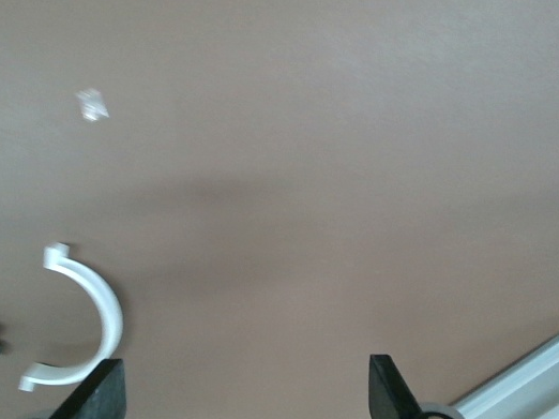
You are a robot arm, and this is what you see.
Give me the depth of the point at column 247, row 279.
50 centimeters

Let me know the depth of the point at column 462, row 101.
45 centimeters

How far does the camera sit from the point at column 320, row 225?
48 centimeters

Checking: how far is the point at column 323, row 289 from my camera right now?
50 centimeters

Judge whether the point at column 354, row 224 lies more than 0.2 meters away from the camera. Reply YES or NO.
YES

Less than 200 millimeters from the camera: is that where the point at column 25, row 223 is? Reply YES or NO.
NO

